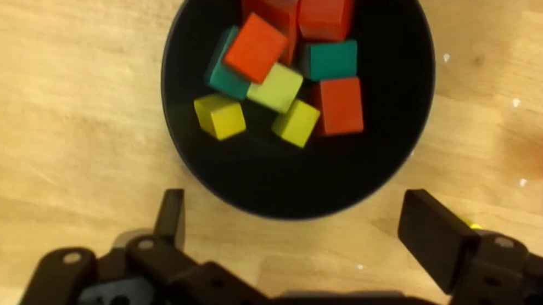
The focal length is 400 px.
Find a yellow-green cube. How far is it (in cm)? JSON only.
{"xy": [276, 88], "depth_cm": 27.4}
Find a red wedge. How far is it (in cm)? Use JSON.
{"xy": [274, 1], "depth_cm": 25.3}
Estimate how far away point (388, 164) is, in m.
0.272
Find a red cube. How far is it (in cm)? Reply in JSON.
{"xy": [256, 47], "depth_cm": 24.9}
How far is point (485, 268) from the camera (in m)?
0.098
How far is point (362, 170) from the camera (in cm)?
28.5
